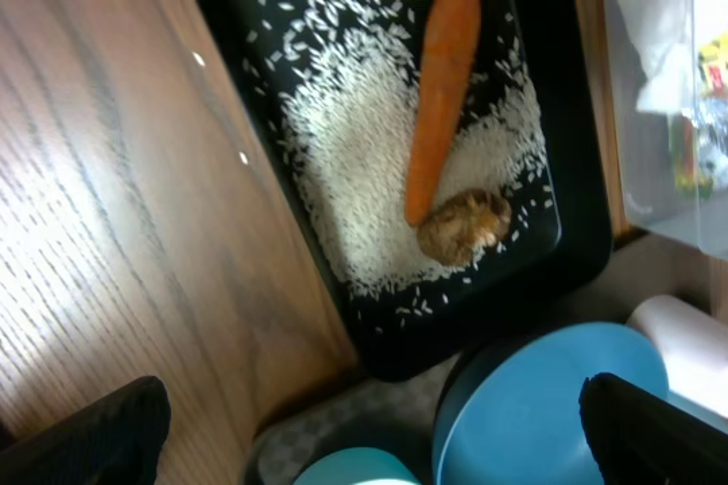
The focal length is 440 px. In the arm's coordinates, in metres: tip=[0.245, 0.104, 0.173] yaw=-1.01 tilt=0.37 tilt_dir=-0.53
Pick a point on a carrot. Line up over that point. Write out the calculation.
Carrot: pixel (440, 100)
Going straight down, the gripper lands at: (277, 216)
Error right in the image: about 0.089 m
Error up in the image: about 0.067 m
Image right, in the arm's axes = (cos(yaw), sin(yaw)) = (cos(-1.01), sin(-1.01)) = (0.532, -0.847)
Image up, in the arm's axes = (-sin(yaw), cos(yaw)) = (0.847, 0.532)
Move = error right * image right + error up * image up = 0.089 * (0.532, -0.847) + 0.067 * (0.847, 0.532) = (0.104, -0.040) m
Goal = tip + move = (0.245, 0.104) + (0.104, -0.040) = (0.349, 0.064) m
Distance to move = sqrt(0.104^2 + (-0.040)^2) = 0.111 m
Lined up before the move (within 0.02 m)? 0.111 >= 0.02, so no
